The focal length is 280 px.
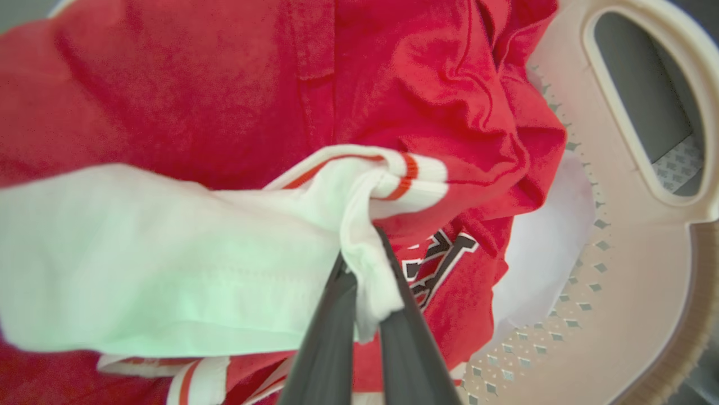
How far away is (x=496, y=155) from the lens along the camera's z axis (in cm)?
11.8

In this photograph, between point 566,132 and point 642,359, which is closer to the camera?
point 642,359

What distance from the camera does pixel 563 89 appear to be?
13.7 centimetres

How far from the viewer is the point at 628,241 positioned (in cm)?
13.2

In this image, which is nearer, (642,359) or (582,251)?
(642,359)

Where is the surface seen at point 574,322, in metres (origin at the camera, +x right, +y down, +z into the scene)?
(0.112, 0.056, 0.139)

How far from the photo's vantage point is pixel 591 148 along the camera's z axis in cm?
13.9

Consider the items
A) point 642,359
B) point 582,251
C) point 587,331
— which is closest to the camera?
point 642,359

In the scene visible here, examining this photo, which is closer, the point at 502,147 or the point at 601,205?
the point at 502,147

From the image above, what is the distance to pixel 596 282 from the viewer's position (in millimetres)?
141

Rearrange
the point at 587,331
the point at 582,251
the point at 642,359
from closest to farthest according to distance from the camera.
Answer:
1. the point at 642,359
2. the point at 587,331
3. the point at 582,251

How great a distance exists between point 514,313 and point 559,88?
0.129 metres

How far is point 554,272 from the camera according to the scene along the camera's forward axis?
160mm

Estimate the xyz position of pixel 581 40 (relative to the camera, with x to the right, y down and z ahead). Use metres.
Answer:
(0.100, -0.078, 0.118)

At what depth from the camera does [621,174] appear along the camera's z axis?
131 mm

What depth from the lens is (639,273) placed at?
12.5 cm

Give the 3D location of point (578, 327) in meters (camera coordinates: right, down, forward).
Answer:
(0.111, 0.057, 0.136)

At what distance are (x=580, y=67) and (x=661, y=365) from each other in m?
0.133

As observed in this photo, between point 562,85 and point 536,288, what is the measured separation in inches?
4.52

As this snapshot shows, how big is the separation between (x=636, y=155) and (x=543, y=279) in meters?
0.080

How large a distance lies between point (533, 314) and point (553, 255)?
3.7cm

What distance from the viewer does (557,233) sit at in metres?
0.161

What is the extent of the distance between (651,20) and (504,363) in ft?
0.543
